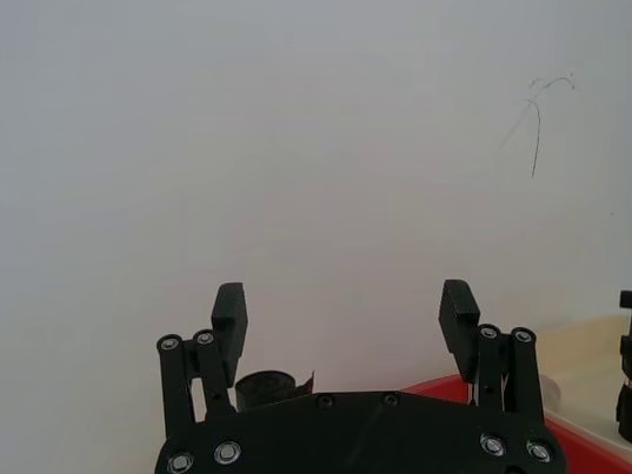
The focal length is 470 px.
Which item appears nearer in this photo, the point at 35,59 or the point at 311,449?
the point at 311,449

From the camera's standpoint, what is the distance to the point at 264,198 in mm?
496

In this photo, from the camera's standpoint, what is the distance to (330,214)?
534 mm

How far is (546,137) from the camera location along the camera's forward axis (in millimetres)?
684

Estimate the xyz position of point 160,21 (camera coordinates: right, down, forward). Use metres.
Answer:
(-0.140, -0.195, 0.431)

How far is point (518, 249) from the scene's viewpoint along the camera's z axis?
68.5 centimetres

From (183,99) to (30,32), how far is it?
12.6 centimetres

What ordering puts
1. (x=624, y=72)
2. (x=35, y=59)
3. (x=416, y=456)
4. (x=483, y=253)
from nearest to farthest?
1. (x=416, y=456)
2. (x=35, y=59)
3. (x=483, y=253)
4. (x=624, y=72)

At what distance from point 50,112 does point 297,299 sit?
0.970ft

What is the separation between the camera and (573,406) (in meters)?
0.591

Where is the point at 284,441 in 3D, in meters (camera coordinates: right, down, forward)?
(-0.007, 0.046, 0.103)

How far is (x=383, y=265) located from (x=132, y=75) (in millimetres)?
340

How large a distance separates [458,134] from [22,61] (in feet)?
1.563

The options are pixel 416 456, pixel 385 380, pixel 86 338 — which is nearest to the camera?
pixel 416 456

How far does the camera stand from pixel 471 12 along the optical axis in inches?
23.23

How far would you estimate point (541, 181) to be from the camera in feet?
2.268

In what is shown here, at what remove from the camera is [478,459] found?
0.096 meters

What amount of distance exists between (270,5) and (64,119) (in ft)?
0.736

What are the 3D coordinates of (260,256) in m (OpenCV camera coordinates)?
(-0.059, 0.022, 0.503)

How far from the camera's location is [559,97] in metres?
0.684

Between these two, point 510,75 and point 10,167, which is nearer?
point 10,167

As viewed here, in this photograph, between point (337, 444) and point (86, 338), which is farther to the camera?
point (86, 338)

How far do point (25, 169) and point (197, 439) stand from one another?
381 mm
